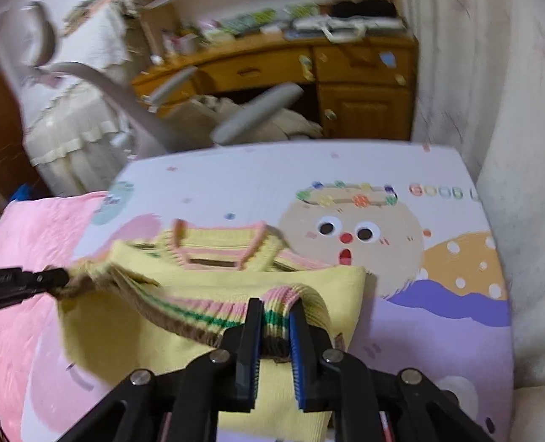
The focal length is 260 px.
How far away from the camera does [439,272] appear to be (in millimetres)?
230

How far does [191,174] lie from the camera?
43.2 centimetres

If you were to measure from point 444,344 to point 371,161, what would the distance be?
270 mm

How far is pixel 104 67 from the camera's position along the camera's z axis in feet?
3.073

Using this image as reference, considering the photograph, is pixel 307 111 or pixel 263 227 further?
pixel 307 111

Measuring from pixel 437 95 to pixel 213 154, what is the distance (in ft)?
2.124

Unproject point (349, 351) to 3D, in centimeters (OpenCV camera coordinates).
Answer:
(7.0, 11.8, 20.6)

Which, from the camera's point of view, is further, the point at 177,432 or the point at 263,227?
the point at 263,227

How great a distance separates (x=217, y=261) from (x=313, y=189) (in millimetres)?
157

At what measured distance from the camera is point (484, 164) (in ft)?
0.943

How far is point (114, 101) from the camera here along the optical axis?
372 mm

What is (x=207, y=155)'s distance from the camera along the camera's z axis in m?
0.458

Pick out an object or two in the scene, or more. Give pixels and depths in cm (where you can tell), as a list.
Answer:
- grey office chair [140,116]: 43.5 cm
- cream patterned curtain [527,159]
- cartoon-printed play mat [442,328]: 19.4 cm

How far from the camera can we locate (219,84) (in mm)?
934

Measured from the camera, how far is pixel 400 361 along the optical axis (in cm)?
18.7

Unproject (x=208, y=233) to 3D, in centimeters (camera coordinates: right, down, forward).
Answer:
(-8.2, 1.5, 32.5)

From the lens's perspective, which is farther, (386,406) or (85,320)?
(85,320)

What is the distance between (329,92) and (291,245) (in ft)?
2.552
